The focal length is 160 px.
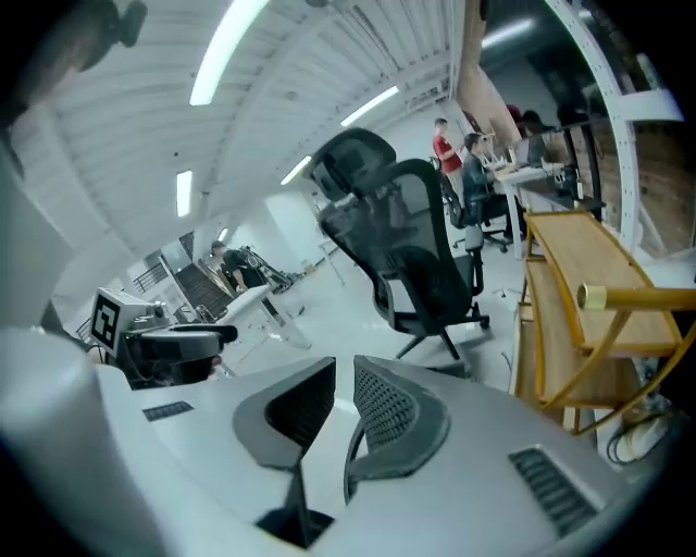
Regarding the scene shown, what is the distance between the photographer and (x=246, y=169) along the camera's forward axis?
2.86 meters

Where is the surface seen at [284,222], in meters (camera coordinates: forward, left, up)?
(4.326, 1.690, 1.490)

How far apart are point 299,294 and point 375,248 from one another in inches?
115.22

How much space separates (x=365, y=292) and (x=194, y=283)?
6.84 meters

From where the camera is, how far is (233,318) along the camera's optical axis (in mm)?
1145

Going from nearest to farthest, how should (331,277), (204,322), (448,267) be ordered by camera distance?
(448,267)
(204,322)
(331,277)

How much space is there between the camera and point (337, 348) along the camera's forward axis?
144.3 centimetres

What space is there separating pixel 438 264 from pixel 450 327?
2.437ft

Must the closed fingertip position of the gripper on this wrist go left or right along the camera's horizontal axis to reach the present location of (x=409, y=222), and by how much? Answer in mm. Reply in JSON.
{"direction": "right", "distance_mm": 217}

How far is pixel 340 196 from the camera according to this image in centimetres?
49.4

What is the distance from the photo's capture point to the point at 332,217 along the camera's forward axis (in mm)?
641

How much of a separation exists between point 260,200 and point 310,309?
343.4 cm

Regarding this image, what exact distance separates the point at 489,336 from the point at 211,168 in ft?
13.76

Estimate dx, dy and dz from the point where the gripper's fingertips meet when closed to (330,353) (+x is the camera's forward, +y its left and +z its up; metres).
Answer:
(1.325, 0.130, -0.660)

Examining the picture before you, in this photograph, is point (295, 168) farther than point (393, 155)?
Yes

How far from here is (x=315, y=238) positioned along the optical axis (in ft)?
16.63

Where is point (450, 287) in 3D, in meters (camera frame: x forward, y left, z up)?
(0.590, -0.422, -0.048)

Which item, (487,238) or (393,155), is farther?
(487,238)

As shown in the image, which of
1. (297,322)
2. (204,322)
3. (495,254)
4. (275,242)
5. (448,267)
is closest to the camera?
(448,267)

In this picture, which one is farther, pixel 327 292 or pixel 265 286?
pixel 327 292

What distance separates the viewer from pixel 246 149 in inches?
88.89

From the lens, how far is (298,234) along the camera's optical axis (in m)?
4.62

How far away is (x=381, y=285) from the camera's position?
829 mm

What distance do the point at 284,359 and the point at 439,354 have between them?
1523 mm

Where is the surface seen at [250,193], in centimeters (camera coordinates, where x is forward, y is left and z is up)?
(396.3, 264.0, 231.9)

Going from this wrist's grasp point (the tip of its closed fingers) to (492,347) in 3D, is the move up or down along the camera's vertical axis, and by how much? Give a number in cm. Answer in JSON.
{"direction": "down", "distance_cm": 37.1}

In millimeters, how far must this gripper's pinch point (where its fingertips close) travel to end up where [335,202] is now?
524
